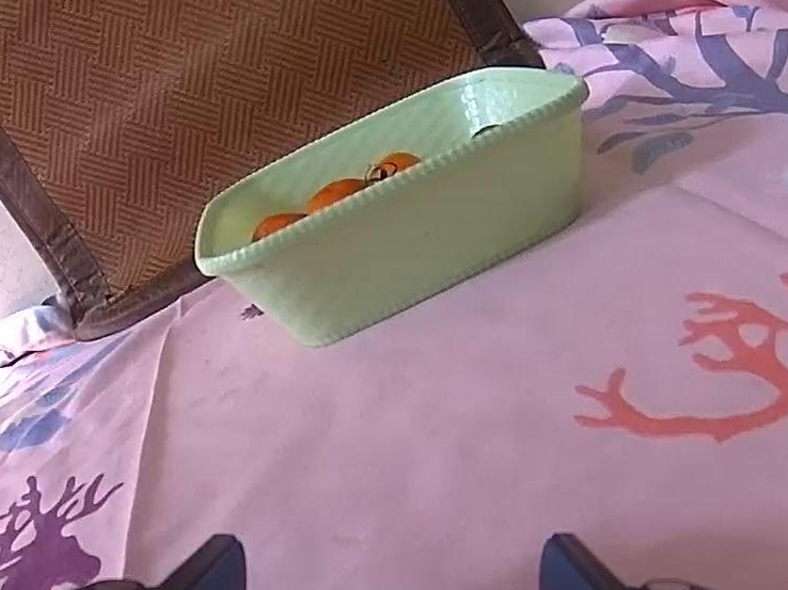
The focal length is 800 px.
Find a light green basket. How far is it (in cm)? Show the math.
Location: (492, 139)
Opposite edges: (235, 286), (579, 117)
Size in the image = √((579 - 235)² + (286 - 117)²) = 383 px
True size ≈ 14.8 cm
Depth = focal length × true size / size in the image = 800 × 14.8 / 383 = 30.9 cm
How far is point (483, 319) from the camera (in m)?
0.286
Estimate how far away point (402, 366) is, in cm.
28.3
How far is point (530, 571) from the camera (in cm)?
18.0
